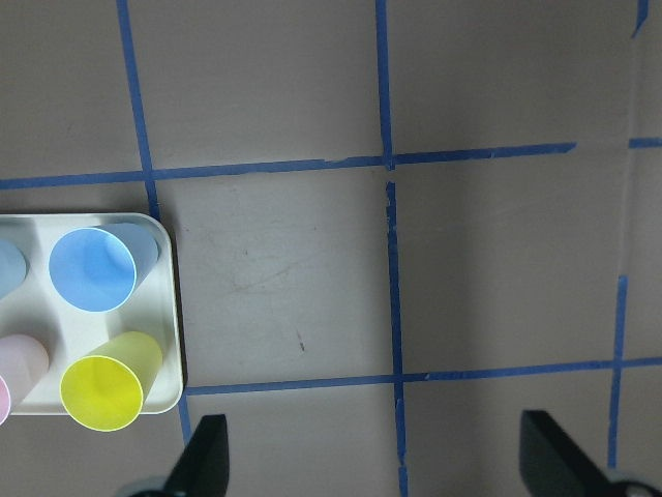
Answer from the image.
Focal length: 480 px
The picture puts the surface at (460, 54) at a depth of 0.455 metres.
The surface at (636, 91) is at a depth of 0.463 metres.
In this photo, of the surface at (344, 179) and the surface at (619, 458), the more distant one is the surface at (619, 458).
